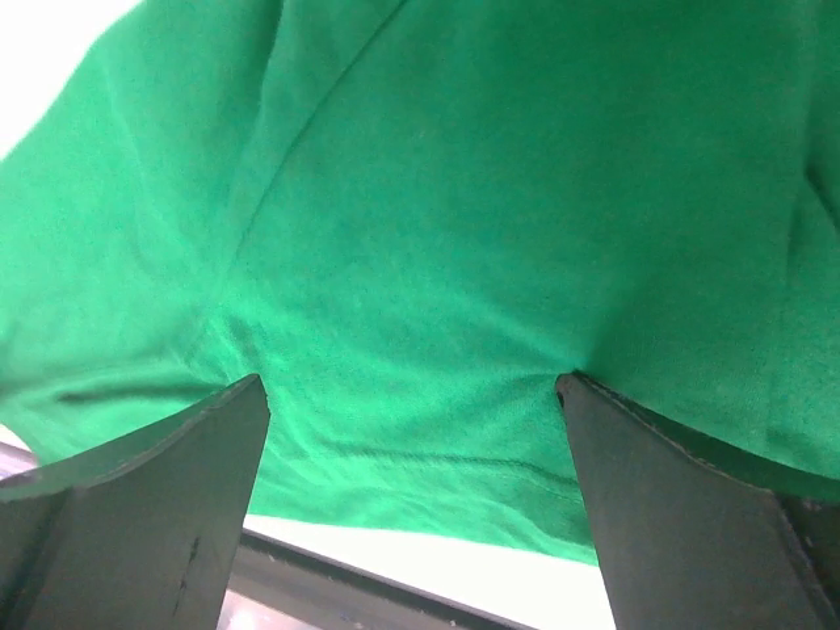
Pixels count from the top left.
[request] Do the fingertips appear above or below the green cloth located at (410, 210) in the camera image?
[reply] below
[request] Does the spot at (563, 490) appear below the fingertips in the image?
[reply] yes
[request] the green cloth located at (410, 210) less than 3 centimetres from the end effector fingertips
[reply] no
